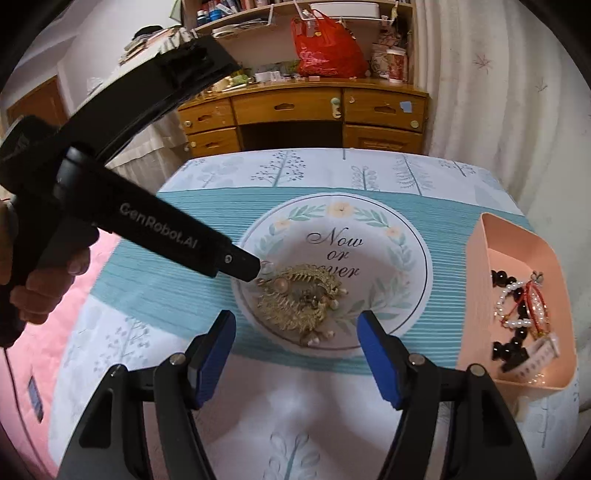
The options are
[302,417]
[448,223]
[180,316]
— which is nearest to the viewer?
[302,417]

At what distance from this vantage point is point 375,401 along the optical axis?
0.427 feet

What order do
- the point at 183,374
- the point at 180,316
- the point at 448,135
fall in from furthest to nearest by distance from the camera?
the point at 448,135 > the point at 180,316 > the point at 183,374

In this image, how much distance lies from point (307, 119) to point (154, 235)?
960 millimetres

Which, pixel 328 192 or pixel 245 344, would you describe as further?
pixel 328 192

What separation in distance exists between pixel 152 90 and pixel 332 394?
20.7 cm

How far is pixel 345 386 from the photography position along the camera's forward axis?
14.2cm

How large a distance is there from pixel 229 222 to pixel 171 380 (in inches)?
9.21

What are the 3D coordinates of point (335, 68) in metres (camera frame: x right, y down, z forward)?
(0.175, -0.837, 0.750)

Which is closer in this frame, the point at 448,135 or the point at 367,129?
the point at 448,135

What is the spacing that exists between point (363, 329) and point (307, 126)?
43.19 inches

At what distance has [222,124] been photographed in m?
0.931

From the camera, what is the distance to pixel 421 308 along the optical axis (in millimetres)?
173

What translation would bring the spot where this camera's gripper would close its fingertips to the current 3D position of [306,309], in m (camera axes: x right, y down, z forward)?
(0.006, 0.008, 0.049)

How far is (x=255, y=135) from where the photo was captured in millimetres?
1053

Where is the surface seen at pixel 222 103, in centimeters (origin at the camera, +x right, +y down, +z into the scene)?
(-34.8, -70.6, 84.3)

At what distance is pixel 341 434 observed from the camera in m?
0.118

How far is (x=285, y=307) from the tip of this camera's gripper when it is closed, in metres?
0.057

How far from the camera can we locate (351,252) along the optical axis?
8.73 inches

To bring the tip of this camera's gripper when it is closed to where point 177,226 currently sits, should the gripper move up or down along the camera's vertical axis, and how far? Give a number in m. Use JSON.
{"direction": "up", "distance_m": 0.048}

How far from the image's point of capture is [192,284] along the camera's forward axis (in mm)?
218

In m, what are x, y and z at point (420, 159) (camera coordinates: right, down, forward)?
(0.227, -0.174, 0.344)

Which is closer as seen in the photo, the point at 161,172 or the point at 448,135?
the point at 448,135

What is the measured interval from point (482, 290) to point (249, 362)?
199mm

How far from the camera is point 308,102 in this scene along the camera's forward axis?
30.68 inches

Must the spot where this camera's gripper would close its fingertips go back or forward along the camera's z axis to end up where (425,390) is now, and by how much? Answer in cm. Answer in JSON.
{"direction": "back", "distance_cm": 7.3}

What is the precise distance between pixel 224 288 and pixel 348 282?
0.118 m
